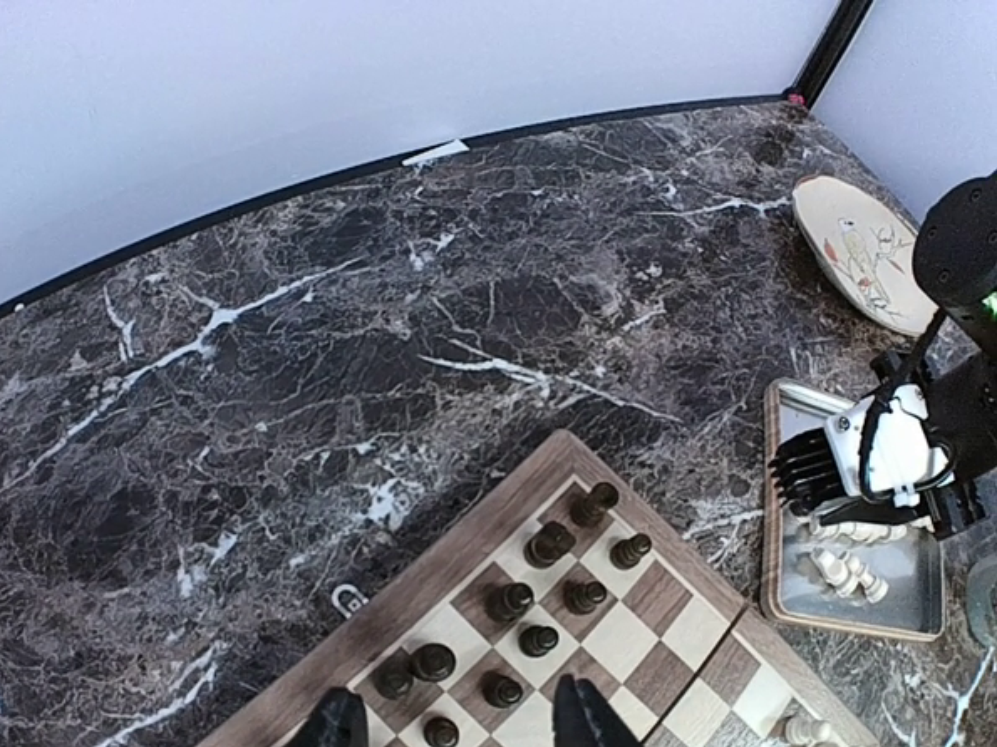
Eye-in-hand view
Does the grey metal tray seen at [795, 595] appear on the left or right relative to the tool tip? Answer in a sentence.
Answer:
The grey metal tray seen at [795, 595] is positioned to the gripper's right.
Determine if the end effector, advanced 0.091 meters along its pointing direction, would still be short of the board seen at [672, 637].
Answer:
Yes
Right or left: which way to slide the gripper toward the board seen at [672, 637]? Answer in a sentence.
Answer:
To grasp the board seen at [672, 637], the jaws have to slide right.
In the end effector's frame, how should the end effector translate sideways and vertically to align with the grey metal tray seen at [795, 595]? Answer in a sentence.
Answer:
Aligning the claw with the grey metal tray seen at [795, 595] in the gripper frame takes 21.2 centimeters to the right and 14.3 centimeters down.
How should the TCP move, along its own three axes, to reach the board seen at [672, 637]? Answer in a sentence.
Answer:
The fingertips will meet the board seen at [672, 637] after a gripper-frame move of 11.1 centimeters to the right, 12.7 centimeters down and 12.8 centimeters forward.
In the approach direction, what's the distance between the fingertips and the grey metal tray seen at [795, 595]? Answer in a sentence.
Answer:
Depth-wise, along the approach, the grey metal tray seen at [795, 595] lies in front of the fingers by 16.4 centimeters.
